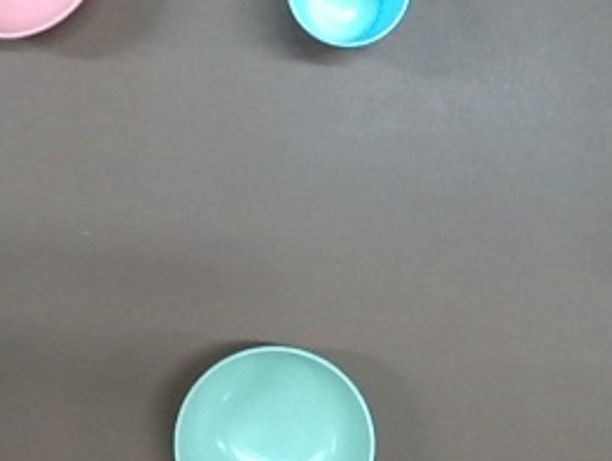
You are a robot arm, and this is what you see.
(1) If you stretched a string from pixel (360, 263) straight to pixel (213, 410), how long would it be? No need to be exact. Tell me briefly.
Solution: Looks like 15 centimetres.
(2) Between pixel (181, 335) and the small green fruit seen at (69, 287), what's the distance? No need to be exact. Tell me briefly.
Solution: This photo doesn't show any small green fruit.
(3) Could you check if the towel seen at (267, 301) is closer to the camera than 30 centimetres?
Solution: I can't spot any towel.
